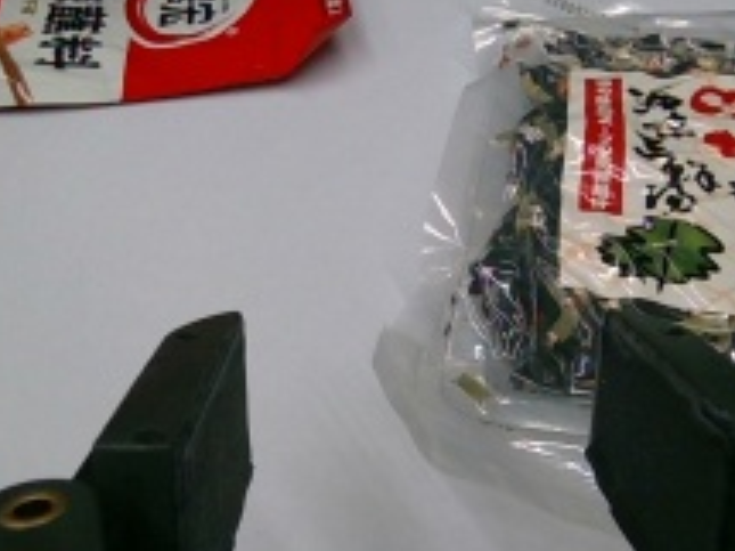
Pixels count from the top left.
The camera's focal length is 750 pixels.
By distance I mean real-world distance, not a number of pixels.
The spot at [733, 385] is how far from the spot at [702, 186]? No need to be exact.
176 mm
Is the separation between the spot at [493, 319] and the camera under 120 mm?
No
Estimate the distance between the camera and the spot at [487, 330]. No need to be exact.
204 mm
